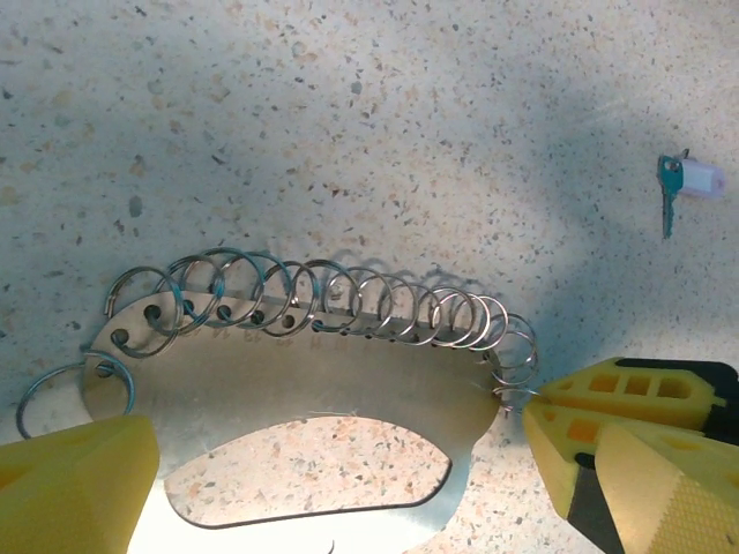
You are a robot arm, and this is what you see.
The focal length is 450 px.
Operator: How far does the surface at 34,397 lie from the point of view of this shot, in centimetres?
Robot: 10.4 cm
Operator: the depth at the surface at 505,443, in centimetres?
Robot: 19.3 cm
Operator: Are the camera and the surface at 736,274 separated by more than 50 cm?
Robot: no
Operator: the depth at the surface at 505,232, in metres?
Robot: 0.199 m
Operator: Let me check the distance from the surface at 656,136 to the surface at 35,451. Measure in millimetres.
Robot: 338 mm
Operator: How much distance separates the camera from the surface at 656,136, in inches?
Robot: 11.1 in
